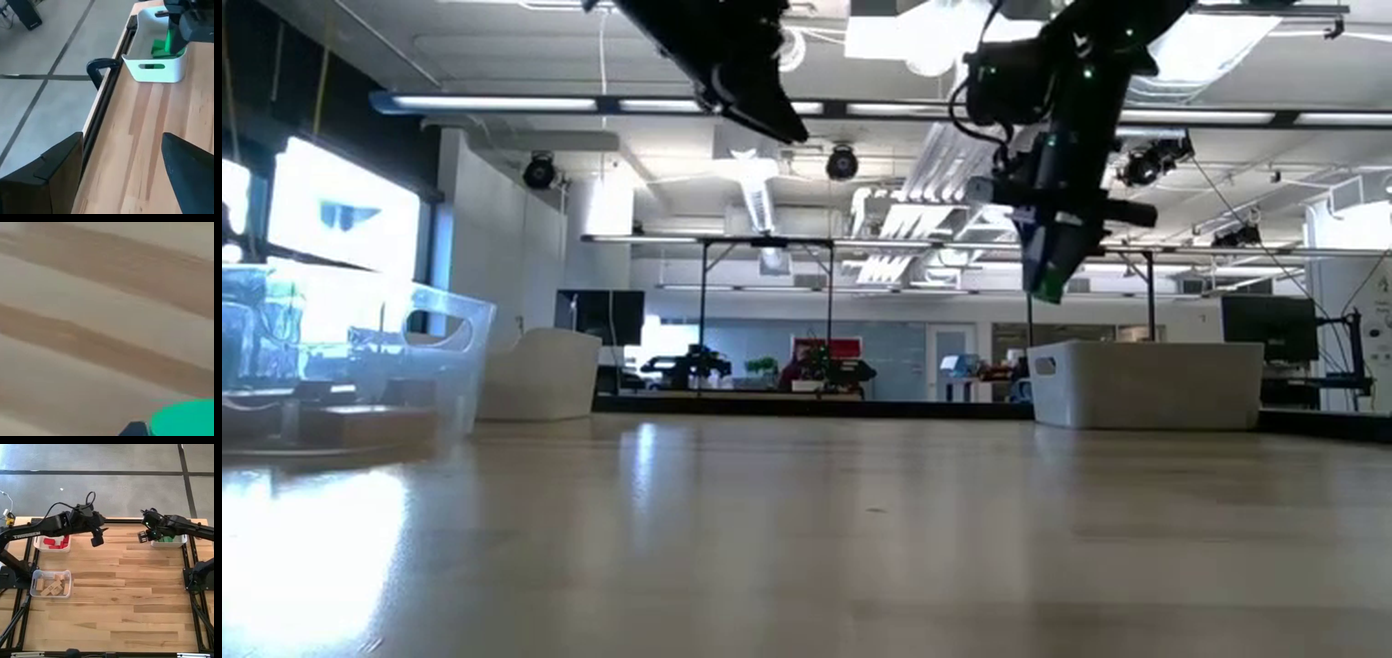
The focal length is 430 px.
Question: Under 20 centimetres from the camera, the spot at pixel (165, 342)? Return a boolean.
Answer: False

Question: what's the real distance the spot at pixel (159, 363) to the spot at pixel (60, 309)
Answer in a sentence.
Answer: Measured in 3D, the distance from the spot at pixel (159, 363) to the spot at pixel (60, 309) is 6.5 centimetres.

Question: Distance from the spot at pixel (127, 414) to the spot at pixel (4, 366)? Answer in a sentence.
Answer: As the crow flies, the spot at pixel (4, 366) to the spot at pixel (127, 414) is 7.6 centimetres.

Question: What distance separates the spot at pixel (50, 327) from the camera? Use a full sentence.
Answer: The camera's distance to the spot at pixel (50, 327) comes out to 25.2 centimetres.

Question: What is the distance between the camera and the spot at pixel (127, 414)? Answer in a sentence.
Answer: The camera sees the spot at pixel (127, 414) at a depth of 23.9 centimetres.

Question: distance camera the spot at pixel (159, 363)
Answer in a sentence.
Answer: The camera is separated from the spot at pixel (159, 363) by 24.1 centimetres.

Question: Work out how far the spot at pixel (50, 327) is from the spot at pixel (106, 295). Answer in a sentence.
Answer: As the crow flies, the spot at pixel (50, 327) to the spot at pixel (106, 295) is 3.7 centimetres.

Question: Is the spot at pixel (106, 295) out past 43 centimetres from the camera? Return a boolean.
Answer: False

